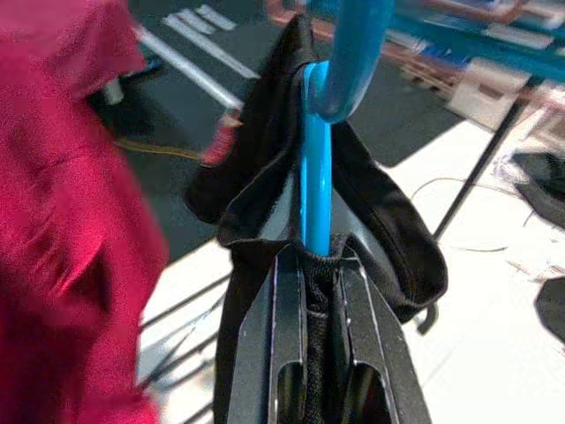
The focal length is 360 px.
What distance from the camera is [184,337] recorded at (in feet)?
2.837

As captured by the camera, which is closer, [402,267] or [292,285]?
[292,285]

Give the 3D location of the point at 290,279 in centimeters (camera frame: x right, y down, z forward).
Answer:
(0.1, 1.6, 8.2)

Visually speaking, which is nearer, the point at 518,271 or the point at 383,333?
the point at 383,333

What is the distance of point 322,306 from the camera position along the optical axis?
0.275 feet

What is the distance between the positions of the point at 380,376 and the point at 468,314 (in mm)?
1077

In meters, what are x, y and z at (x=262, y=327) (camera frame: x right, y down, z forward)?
(-0.005, 0.024, 0.072)

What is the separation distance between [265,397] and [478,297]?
1.130m

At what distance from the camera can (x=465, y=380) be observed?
0.881 m

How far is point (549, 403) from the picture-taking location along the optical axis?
33.50 inches

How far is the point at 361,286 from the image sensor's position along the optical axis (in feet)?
0.265

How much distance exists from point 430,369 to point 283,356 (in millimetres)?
988

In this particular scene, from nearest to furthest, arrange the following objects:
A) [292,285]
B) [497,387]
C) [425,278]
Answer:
[292,285]
[425,278]
[497,387]

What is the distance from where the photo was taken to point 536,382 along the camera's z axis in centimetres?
87.9

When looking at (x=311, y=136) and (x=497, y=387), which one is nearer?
(x=311, y=136)

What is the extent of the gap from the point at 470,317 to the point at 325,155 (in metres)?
1.071

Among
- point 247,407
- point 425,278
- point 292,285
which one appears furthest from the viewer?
point 425,278

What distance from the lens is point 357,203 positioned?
13.4cm

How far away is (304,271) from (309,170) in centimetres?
2.5

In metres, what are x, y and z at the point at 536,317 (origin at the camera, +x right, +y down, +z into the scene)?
(0.700, 0.300, 0.987)

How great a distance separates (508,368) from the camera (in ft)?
2.957

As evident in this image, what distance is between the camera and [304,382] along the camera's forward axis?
0.066m

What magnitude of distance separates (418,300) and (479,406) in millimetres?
938
